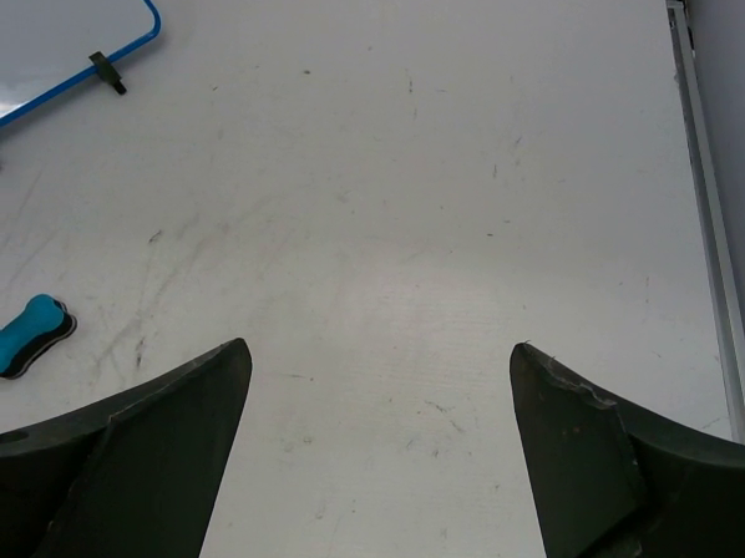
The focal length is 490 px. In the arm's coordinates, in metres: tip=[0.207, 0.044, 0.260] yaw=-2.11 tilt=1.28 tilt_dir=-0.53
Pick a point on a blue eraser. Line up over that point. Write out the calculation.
Blue eraser: at (45, 323)
Spot straight below the gripper: (402, 444)
Offset right in the image ≈ -0.297 m
Offset up in the image ≈ 0.091 m
Image right, in the arm's axes = (cos(yaw), sin(yaw)) = (cos(-2.11), sin(-2.11)) = (-0.513, -0.858)
Image up, in the arm's axes = (-sin(yaw), cos(yaw)) = (0.858, -0.513)
Move = offset right · image right + offset up · image up = -0.297 · (-0.513, -0.858) + 0.091 · (0.858, -0.513) = (0.230, 0.208) m
Goal = tip + move = (0.207, 0.044) + (0.230, 0.208) = (0.437, 0.252) m
Length of the move = √(0.230² + 0.208²) = 0.310 m
Lined up to begin with (within 0.02 m)? 0.310 ≥ 0.02, so no
